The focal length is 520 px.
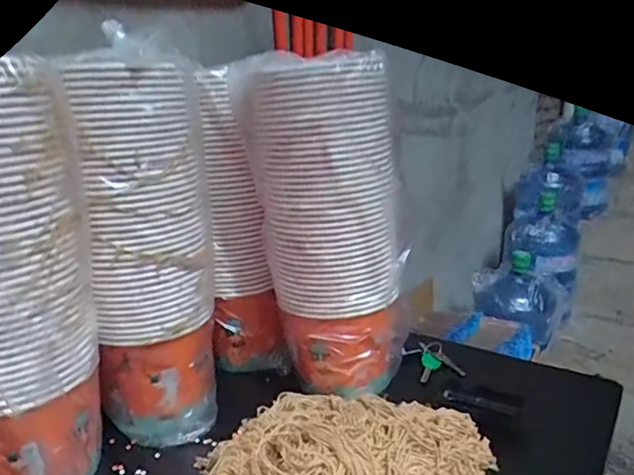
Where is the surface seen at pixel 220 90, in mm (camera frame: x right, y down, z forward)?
(-122, -187, 654)

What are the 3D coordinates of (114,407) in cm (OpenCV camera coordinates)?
(-25.3, 21.2, 64.3)

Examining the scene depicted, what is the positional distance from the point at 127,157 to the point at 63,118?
8.2cm

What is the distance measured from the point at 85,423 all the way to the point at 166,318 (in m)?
0.137

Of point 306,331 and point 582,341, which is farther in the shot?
point 582,341

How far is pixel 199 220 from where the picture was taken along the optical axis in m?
0.641

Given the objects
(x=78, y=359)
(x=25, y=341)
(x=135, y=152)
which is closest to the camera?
(x=25, y=341)

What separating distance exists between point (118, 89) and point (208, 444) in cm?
42.0

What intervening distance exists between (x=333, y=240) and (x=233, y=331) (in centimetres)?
22.2

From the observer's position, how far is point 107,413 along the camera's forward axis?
2.119ft

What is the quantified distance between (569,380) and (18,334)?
664 mm

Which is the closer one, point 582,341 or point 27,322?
point 27,322

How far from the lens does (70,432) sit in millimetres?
515

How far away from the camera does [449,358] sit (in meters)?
0.757

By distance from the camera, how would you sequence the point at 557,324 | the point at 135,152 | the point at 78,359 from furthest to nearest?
1. the point at 557,324
2. the point at 135,152
3. the point at 78,359

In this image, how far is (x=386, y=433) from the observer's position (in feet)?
1.731

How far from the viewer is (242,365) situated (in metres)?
0.779

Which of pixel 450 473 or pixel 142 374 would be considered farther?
pixel 142 374

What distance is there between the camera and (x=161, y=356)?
626 millimetres

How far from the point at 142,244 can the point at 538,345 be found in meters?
1.577

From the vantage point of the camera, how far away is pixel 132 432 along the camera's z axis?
0.648 metres

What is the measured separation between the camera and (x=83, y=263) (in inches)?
20.86

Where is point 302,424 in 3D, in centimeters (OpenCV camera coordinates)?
(-1.5, 19.5, 53.8)
